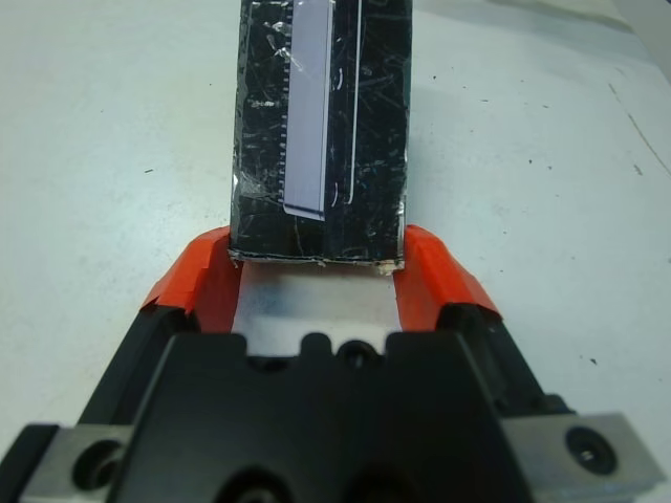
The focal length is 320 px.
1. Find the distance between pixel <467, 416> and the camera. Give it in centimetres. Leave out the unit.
4.7
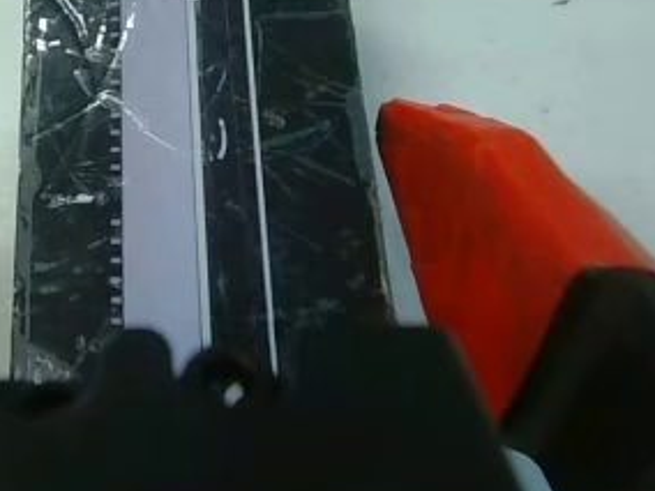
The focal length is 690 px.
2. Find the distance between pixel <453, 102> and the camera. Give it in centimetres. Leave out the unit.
16.9
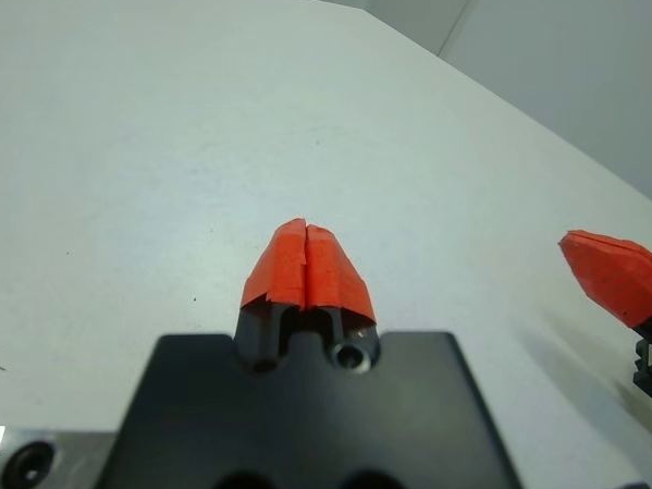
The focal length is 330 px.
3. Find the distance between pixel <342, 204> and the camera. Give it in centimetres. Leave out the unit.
21.1
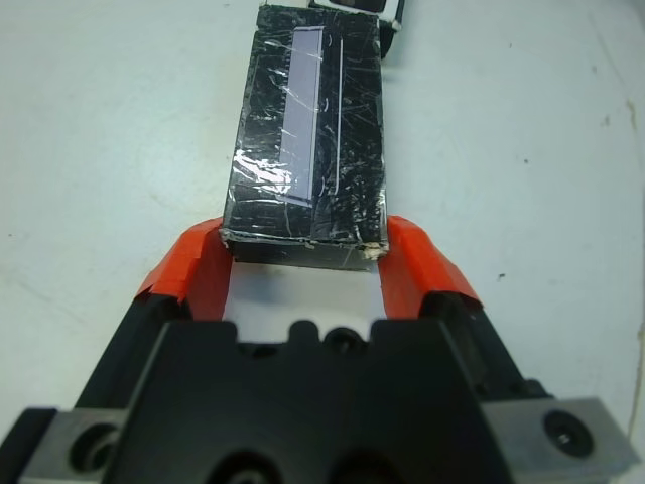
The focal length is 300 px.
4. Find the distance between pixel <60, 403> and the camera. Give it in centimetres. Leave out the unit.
10.1
